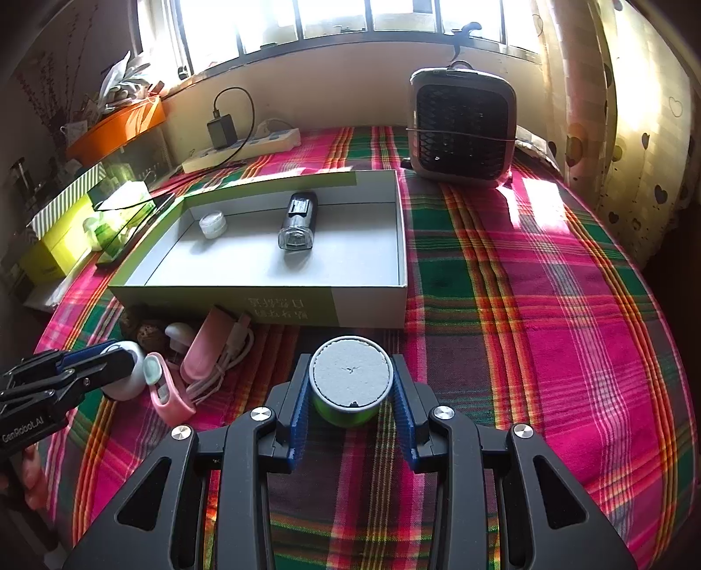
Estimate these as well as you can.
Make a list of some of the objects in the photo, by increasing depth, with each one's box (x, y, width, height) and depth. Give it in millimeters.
1. pink handheld device: [143, 353, 52, 74], 118 mm
2. white cable: [186, 329, 69, 76], 130 mm
3. pink handheld device: [180, 306, 56, 78], 131 mm
4. gray space heater: [408, 68, 109, 119], 215 mm
5. green white box: [109, 171, 298, 157], 236 mm
6. white power strip: [182, 128, 119, 45], 405 mm
7. black power adapter: [207, 109, 31, 40], 414 mm

